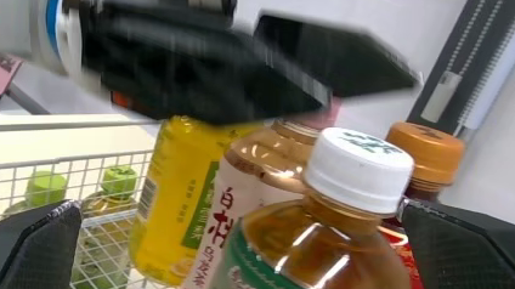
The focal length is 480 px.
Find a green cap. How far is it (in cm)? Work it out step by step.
Pixel: (47, 187)
Edges: (27, 189), (66, 189)
Size in pixels = 66 - 27 = 39 px
True size ~ 2.9 cm
Depth = focal length * true size / size in pixels = 480 * 2.9 / 39 = 35.7 cm
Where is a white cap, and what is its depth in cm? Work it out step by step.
Pixel: (357, 169)
Edges: (312, 153), (405, 188)
Size in pixels = sqrt((405 - 312)**2 + (188 - 153)**2) = 99 px
True size ~ 2.7 cm
Depth = focal length * true size / size in pixels = 480 * 2.7 / 99 = 13.1 cm
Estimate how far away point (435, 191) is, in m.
0.181
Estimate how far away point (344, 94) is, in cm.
17.3
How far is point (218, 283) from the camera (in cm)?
16.0
